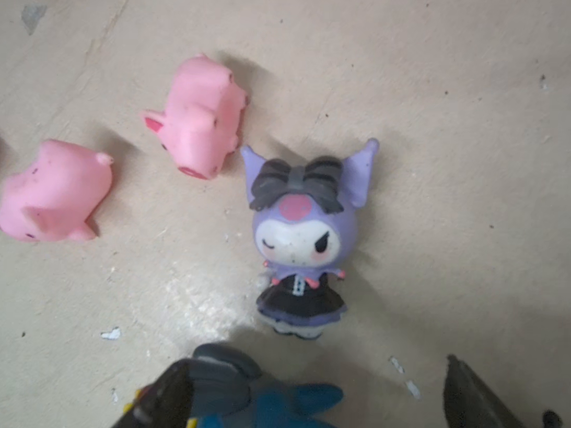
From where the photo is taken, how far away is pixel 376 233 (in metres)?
0.139

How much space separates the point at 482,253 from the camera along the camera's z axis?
0.127 metres

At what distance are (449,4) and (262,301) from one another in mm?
135

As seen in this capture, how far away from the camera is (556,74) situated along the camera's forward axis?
0.403 ft

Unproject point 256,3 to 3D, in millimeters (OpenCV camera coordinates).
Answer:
(-13, -94, 163)

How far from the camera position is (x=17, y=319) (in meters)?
0.186

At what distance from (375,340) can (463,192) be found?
0.063 metres

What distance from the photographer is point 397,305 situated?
134 mm

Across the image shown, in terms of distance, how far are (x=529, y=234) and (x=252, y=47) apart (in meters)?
0.137

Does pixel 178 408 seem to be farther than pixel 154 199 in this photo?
No

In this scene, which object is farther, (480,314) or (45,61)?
(45,61)

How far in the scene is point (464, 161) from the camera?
0.428 ft

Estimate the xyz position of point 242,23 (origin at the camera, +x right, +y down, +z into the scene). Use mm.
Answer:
(-20, -85, 164)

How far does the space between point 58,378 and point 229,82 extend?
0.481ft

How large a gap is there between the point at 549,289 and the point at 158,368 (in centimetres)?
15.7

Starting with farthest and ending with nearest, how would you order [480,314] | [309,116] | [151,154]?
[151,154] → [309,116] → [480,314]

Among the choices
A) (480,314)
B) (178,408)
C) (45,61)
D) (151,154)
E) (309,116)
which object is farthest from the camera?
(45,61)

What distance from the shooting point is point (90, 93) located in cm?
18.6

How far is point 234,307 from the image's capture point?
15.4 centimetres

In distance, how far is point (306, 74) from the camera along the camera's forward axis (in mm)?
153

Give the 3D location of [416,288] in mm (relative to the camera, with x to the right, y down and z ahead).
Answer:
(50, 26, 133)

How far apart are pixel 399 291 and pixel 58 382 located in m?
0.157

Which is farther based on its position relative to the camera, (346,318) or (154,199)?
(154,199)
